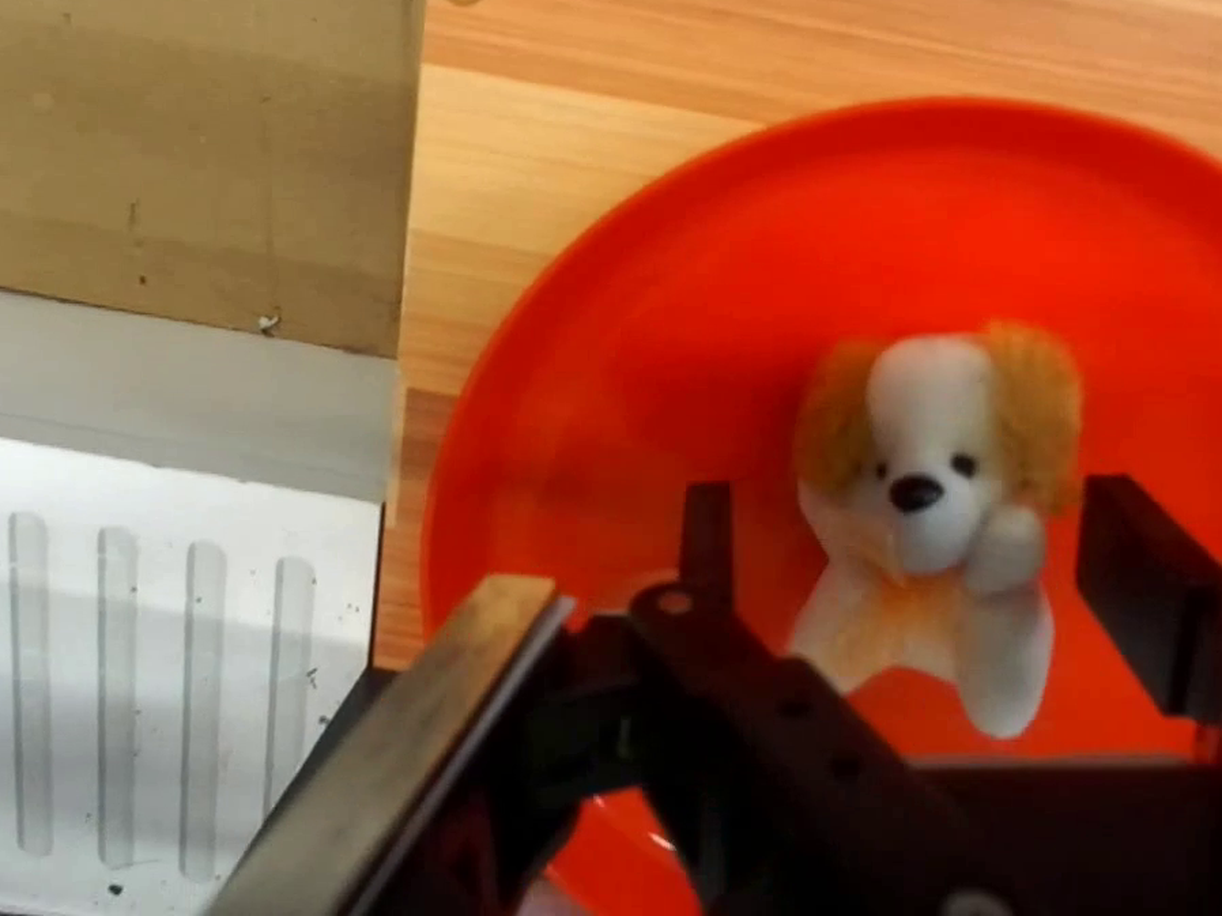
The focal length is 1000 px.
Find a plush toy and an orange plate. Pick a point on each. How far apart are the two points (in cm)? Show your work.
Plush toy: pixel (928, 523), depth: about 17.6 cm
Orange plate: pixel (1187, 263), depth: about 17.8 cm
Difference in the image plane: about 6.5 cm
Depth difference = 17.8 - 17.6 = 0.2 cm
Distance = sqrt(difference in the image plane^2 + depth difference^2) = sqrt(6.5^2 + 0.2^2) = 6.5 cm
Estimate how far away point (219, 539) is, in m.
0.207
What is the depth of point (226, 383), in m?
0.263
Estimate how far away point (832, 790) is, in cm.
8.4
